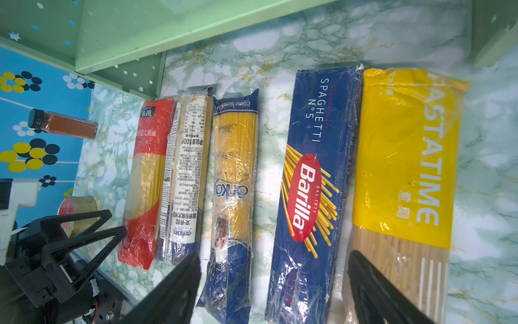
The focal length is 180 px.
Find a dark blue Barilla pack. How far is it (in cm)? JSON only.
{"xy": [328, 90], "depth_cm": 19.6}
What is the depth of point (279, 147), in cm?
25.1
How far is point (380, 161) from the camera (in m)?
0.170
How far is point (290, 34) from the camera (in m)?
0.263
